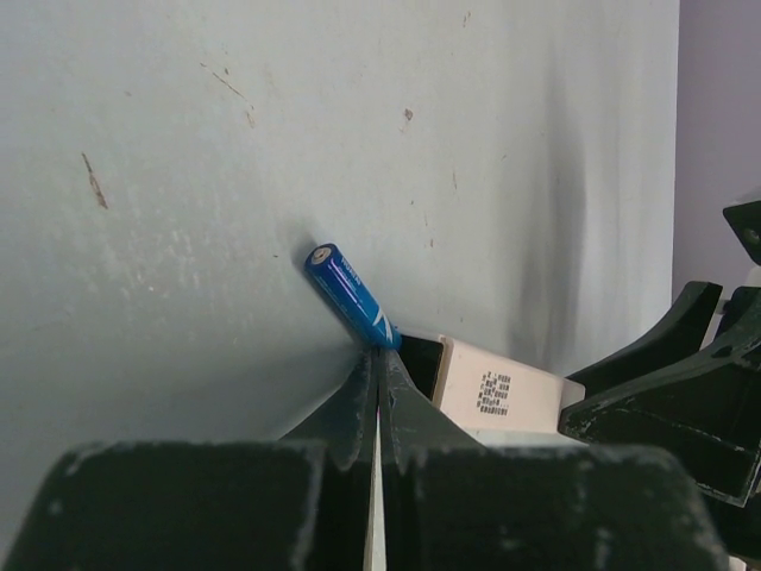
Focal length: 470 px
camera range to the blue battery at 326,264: 13 cm
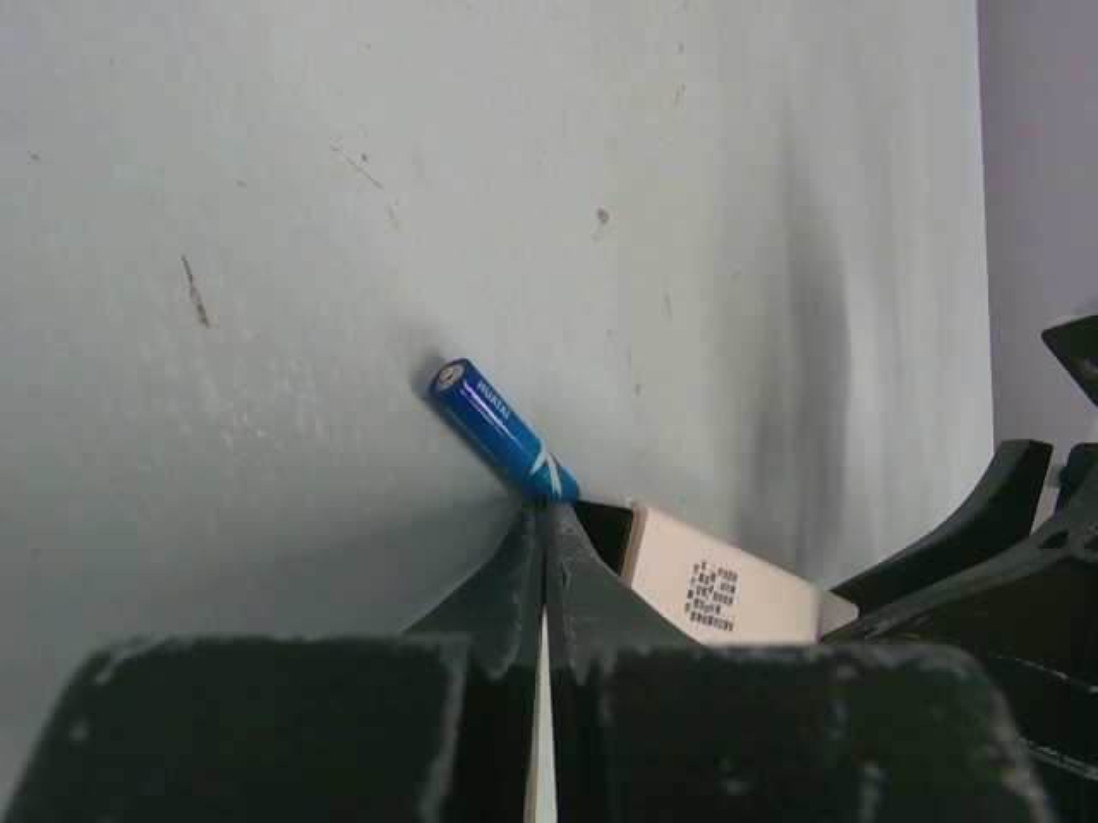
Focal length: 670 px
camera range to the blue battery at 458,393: 13 cm
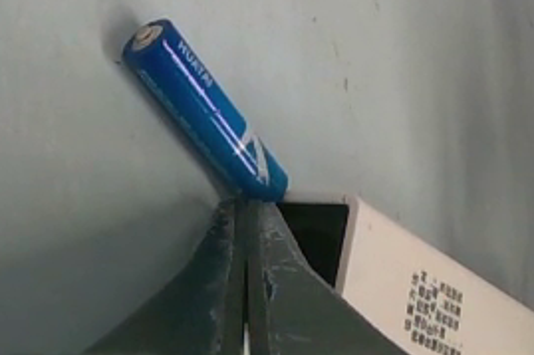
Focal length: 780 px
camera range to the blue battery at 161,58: 14 cm
